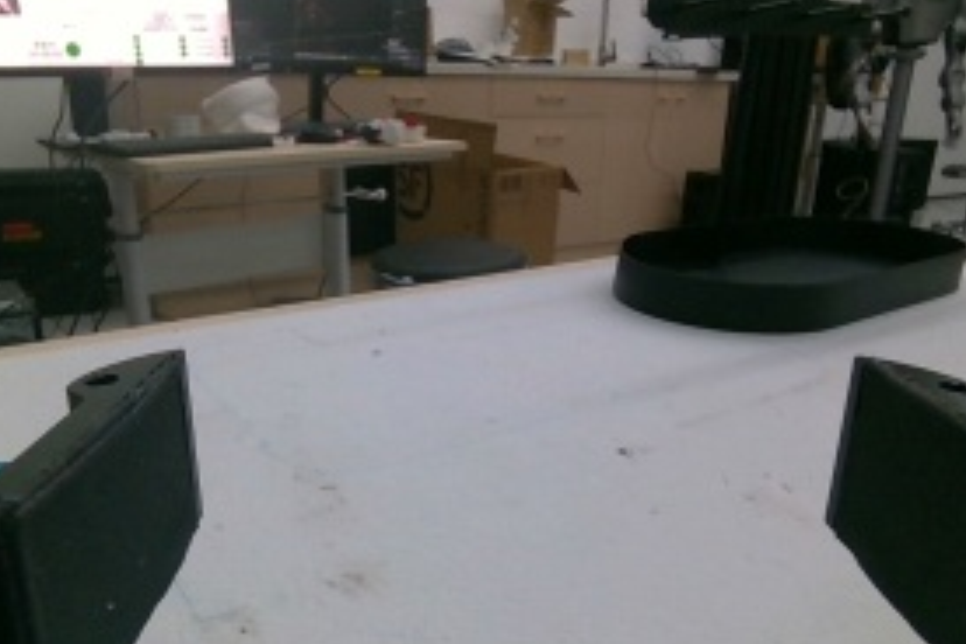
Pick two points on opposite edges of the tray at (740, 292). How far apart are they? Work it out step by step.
True span ≈ 23.6 cm
Edge pixels: (617, 274), (960, 274)
Span in pixels = 960 - 617 = 343 px
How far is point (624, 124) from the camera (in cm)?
275.1
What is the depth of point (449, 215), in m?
2.26
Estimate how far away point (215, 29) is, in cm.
148.2
